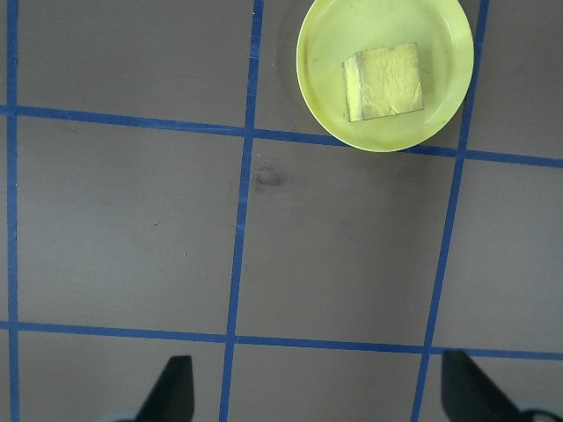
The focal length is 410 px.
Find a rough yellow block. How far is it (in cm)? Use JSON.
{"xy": [382, 76], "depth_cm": 37.3}
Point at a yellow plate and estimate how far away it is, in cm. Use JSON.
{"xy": [339, 28], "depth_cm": 41.8}
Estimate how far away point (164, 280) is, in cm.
45.5
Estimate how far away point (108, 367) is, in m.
0.469
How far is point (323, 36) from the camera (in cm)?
41.8
